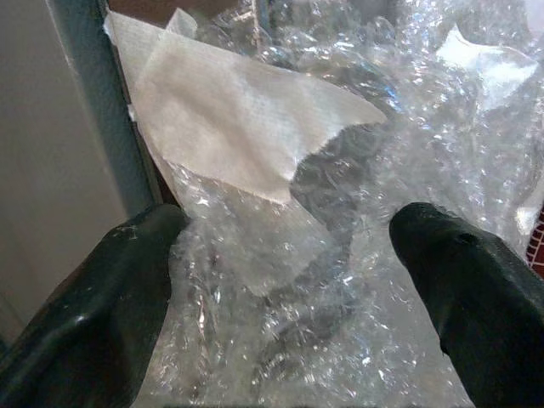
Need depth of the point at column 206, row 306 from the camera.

~9.4 cm

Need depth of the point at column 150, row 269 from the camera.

~7.5 cm

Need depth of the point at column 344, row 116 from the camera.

~10.1 cm

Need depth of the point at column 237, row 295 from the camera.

~11.0 cm

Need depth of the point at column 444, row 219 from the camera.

~8.5 cm

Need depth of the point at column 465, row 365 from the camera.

~6.5 cm

